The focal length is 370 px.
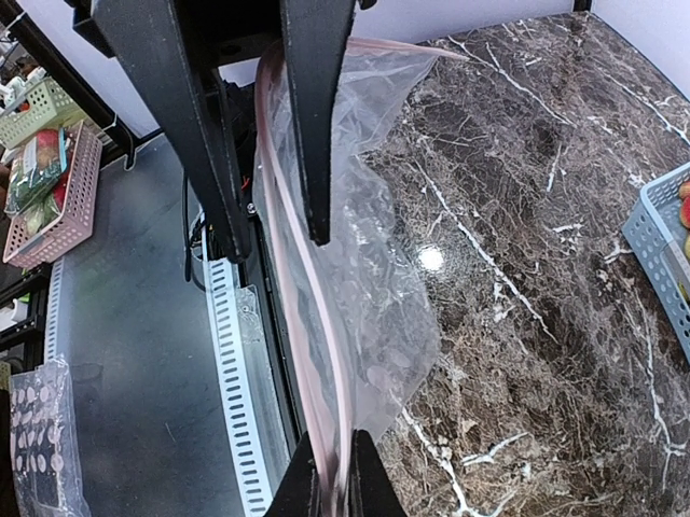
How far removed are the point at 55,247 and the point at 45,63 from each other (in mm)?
337

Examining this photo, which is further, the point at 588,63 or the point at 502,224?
the point at 588,63

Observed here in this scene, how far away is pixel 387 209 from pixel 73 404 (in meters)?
0.550

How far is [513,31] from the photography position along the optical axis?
1.757 ft

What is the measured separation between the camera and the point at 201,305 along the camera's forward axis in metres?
0.454

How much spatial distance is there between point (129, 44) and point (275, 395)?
0.372 meters

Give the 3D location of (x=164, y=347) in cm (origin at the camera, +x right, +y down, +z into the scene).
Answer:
(-22.5, 11.6, 44.2)

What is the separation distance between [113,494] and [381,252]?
48.4 cm

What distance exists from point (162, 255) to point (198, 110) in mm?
487

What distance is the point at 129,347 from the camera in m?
0.457

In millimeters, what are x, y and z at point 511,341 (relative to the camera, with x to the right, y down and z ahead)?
(181, 85, 343)

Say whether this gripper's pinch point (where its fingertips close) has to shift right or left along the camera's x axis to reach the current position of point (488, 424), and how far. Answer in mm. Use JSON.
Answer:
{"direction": "right", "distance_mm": 150}

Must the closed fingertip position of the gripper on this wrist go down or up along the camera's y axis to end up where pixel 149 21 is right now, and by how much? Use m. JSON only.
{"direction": "up", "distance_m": 0.104}

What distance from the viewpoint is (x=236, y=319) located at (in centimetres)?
43.0

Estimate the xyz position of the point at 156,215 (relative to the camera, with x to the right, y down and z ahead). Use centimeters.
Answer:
(-28.8, -7.0, 54.8)

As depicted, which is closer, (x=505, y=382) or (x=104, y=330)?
(x=505, y=382)

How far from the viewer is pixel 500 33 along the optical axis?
539 mm

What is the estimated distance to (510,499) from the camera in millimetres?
277

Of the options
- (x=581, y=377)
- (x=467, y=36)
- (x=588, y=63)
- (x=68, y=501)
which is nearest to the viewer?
(x=581, y=377)

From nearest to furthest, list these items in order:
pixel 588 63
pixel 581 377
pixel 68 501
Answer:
1. pixel 581 377
2. pixel 68 501
3. pixel 588 63

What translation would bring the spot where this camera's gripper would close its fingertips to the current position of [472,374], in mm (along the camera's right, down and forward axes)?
(138, 63, 247)

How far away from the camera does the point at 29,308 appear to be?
0.554m

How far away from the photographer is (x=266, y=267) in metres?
0.452

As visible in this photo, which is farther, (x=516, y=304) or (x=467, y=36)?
(x=467, y=36)

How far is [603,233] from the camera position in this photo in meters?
0.358

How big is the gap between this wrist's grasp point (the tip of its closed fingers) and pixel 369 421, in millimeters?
274

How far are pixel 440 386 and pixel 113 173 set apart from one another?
0.693m
